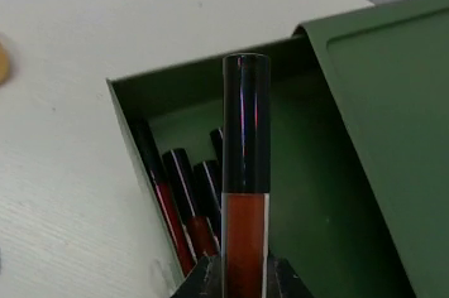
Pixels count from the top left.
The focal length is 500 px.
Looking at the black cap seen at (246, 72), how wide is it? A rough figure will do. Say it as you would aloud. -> one centimetre
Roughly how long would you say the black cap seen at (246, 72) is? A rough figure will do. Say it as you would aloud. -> four centimetres
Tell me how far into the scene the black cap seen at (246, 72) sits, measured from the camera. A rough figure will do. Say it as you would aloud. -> thirteen centimetres
